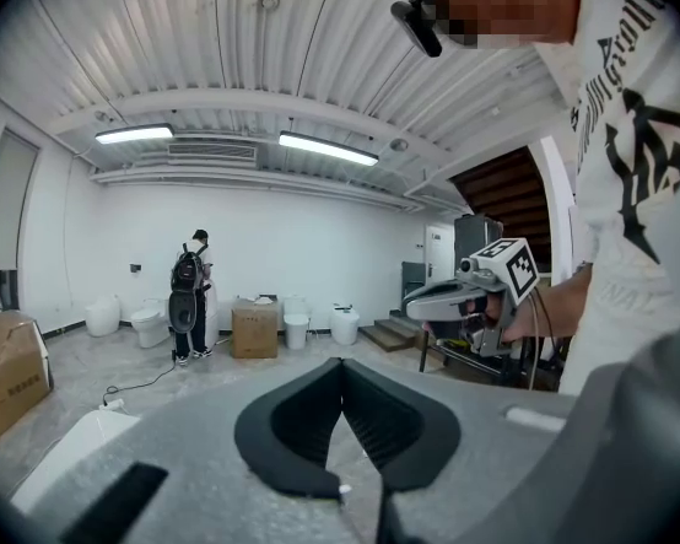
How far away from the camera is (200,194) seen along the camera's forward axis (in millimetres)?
2581

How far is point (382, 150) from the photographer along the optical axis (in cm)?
202.6

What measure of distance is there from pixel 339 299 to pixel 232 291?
6.193ft

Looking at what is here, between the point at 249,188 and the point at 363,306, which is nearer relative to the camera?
the point at 249,188

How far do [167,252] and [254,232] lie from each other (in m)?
1.55

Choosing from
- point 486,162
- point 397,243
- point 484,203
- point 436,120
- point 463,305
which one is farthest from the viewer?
point 397,243

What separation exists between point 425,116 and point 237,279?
3.48 metres

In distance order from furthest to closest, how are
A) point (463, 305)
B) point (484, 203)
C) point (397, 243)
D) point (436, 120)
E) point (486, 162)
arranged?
1. point (397, 243)
2. point (484, 203)
3. point (486, 162)
4. point (436, 120)
5. point (463, 305)

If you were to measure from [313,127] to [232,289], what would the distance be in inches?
105.98

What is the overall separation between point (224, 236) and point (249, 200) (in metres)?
0.75

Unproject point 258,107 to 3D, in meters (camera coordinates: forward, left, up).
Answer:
(1.359, 0.797, 1.604)

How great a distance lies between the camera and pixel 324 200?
3.33 meters

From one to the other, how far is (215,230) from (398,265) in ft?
11.76

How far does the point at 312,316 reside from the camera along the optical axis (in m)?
3.29

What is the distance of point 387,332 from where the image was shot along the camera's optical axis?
323.6 cm

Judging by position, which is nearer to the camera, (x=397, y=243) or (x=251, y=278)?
(x=251, y=278)

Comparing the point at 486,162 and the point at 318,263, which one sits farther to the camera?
the point at 318,263

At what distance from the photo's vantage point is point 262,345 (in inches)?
86.42

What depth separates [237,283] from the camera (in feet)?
9.33

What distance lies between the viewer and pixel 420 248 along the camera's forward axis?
4.13 m

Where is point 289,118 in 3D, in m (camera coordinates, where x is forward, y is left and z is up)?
(1.778, 0.605, 1.819)

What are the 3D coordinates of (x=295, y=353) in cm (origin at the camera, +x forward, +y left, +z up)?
(246.3, 63.2, -114.8)

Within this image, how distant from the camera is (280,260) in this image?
3.08 meters
